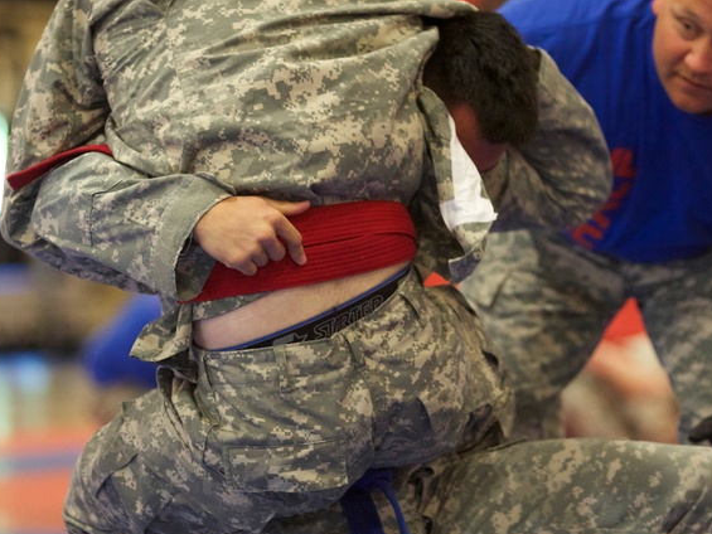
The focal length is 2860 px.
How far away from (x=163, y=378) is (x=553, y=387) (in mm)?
2047

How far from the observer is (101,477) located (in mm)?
3986

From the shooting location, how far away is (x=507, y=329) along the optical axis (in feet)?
19.8

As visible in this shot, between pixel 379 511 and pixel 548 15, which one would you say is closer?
pixel 379 511

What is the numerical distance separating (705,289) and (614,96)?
0.55 m

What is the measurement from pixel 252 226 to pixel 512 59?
0.67 metres

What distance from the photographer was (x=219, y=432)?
12.2 ft

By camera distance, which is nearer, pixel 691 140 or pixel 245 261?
pixel 245 261

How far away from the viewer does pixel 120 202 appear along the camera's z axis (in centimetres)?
369

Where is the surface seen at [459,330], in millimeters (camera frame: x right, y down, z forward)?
(148, 91, 4098)

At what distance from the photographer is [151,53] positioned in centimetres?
382

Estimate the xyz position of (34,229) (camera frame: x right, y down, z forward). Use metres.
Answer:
(-0.44, -0.05, 3.95)

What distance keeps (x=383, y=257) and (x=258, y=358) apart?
0.27 meters

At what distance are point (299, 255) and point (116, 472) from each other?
47 centimetres

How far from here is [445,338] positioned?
3987 mm

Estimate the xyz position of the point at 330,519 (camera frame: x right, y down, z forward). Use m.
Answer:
(-0.04, 0.36, 4.08)

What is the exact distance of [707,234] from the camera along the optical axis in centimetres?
569

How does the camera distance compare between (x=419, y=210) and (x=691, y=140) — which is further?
(x=691, y=140)

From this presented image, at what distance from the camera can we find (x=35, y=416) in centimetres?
1730

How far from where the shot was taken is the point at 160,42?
12.5ft

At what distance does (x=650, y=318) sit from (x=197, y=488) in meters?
2.40
